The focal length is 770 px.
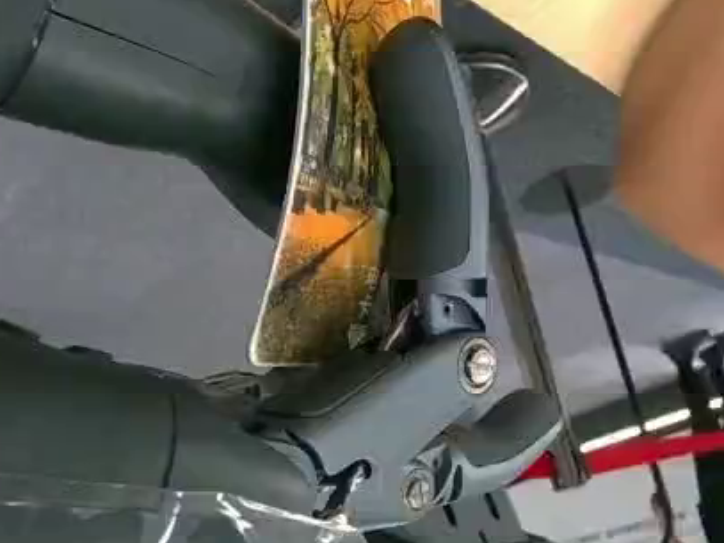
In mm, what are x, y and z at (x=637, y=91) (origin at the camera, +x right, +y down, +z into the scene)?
(184, -120, 497)

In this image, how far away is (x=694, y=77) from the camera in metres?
0.449

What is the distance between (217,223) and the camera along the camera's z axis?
2.194 meters

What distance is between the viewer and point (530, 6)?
0.427 m

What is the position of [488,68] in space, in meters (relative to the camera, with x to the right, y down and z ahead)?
(0.287, -0.460, 1.708)

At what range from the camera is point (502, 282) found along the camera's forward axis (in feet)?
5.216

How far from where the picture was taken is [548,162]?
7.083ft

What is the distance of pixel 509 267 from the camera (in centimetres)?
159.0

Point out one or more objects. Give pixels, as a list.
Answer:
- orange picture card [338,152]

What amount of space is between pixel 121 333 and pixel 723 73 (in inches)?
102.18

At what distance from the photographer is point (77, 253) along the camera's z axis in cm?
219.3

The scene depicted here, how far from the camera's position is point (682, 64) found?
0.452 metres
